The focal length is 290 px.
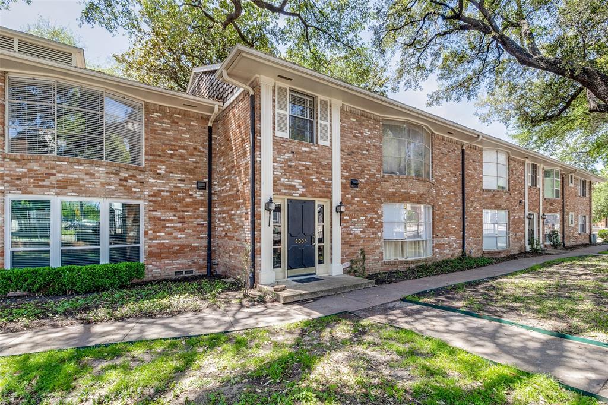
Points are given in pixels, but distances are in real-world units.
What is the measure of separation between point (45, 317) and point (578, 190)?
29226mm

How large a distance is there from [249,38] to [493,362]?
56.8 ft

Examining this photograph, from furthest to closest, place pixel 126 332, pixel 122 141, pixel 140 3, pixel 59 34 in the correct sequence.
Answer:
pixel 59 34
pixel 140 3
pixel 122 141
pixel 126 332

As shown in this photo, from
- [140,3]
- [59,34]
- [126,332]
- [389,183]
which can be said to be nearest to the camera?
[126,332]

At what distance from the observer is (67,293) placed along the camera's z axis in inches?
254

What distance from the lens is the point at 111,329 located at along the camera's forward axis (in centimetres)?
454

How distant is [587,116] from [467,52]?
670 cm

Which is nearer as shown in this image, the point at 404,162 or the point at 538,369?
the point at 538,369

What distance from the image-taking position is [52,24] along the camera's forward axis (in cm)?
1689

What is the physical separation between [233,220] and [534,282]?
8448 mm

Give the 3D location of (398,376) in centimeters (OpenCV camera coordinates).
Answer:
(104, 192, 315)

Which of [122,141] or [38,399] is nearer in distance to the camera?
[38,399]

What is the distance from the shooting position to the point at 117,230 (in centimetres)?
754

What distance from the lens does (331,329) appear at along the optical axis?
14.9 ft

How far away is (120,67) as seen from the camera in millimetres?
16359

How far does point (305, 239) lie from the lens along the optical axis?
25.0 feet

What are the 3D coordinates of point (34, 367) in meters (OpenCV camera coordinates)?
(-3.10, 1.90, 3.28)

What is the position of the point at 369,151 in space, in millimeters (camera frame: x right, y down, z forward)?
(2088, -1616, 9086)

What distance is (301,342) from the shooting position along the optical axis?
13.2ft

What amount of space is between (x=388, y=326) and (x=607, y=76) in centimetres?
919

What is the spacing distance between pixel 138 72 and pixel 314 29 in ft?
32.1

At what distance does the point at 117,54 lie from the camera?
15.1 meters

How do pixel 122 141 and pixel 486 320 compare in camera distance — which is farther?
pixel 122 141
